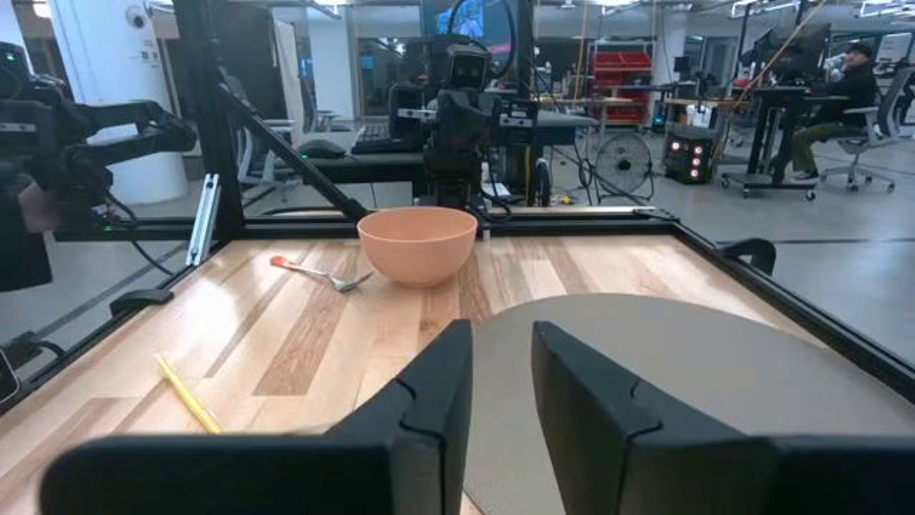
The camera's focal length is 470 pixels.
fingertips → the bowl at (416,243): 0.418 m.
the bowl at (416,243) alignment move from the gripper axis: 0.058 m to the left, 0.110 m down.
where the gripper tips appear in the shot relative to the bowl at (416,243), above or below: Below.
